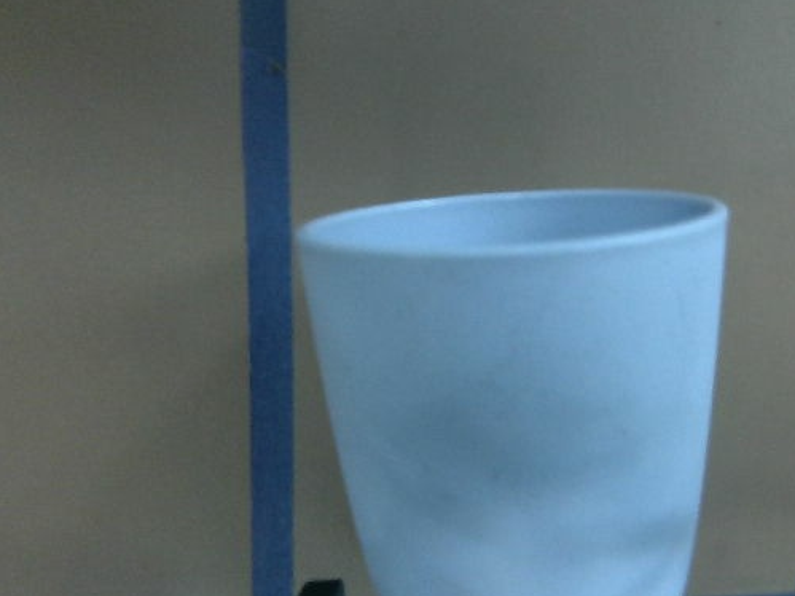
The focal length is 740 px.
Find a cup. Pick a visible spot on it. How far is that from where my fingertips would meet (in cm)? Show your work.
Where the fingertips would meet: pixel (566, 594), depth ≈ 16.0 cm
Cup: pixel (516, 341), depth ≈ 12.5 cm
Ahead = object depth − fingertip depth = 12.5 − 16.0 = -3.5 cm
Right of the fingertips ≈ -1.1 cm
Down from the fingertips ≈ -5.5 cm
Total distance = √(ahead² + right² + down²) = √((-3.5)² + (-1.1)² + (-5.5)²) = 6.6 cm
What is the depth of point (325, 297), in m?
0.140
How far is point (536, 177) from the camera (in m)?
0.179
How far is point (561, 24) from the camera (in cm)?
17.4
